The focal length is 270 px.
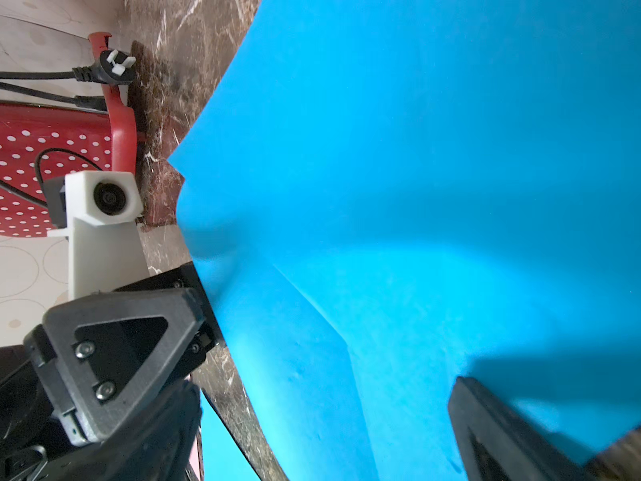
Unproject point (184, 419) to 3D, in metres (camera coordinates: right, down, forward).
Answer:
(-0.046, 0.056, 0.091)

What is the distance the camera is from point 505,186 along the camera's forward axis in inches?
3.07

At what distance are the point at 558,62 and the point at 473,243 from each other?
4.9 centimetres

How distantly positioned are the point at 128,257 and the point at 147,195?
0.987 ft

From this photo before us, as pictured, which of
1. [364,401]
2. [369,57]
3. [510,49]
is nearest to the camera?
[510,49]

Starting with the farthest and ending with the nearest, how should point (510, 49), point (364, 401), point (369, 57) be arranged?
point (364, 401) > point (369, 57) > point (510, 49)

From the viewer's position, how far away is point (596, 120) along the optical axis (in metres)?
0.066

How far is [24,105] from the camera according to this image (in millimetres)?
297

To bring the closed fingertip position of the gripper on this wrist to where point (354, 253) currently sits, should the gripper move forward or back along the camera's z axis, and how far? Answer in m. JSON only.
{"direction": "forward", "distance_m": 0.021}

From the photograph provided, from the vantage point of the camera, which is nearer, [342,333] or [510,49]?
[510,49]

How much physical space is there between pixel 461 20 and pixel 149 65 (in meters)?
0.368

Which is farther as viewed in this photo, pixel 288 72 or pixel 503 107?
pixel 288 72

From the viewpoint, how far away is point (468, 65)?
0.079 metres

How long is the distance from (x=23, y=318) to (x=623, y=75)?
932mm

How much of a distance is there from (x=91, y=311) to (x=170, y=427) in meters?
0.063

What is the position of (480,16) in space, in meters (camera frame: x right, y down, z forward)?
(0.046, -0.060, 0.076)

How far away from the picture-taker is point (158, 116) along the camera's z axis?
32.3 centimetres

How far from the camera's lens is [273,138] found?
0.461 ft

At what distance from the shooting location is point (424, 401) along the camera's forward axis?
0.103 m

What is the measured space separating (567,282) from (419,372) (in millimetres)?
56

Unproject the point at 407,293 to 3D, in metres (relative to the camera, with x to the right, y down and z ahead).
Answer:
(0.034, 0.019, 0.105)

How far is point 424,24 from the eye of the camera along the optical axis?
8.5 centimetres

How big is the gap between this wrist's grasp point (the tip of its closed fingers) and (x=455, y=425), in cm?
4.9

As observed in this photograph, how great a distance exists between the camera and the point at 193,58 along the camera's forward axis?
0.230 metres

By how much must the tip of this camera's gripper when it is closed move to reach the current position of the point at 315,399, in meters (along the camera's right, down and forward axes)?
(-0.005, 0.029, 0.048)

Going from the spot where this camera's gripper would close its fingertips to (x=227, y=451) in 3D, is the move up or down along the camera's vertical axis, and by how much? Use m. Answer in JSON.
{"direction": "down", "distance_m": 0.160}
